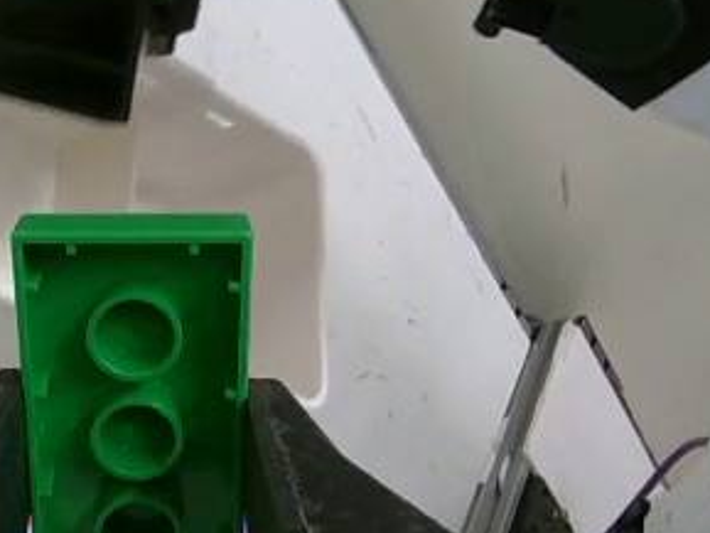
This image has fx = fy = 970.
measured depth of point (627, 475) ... 970 mm
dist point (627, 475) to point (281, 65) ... 538 mm
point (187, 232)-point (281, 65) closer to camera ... Point (187, 232)
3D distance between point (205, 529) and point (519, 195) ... 806 mm
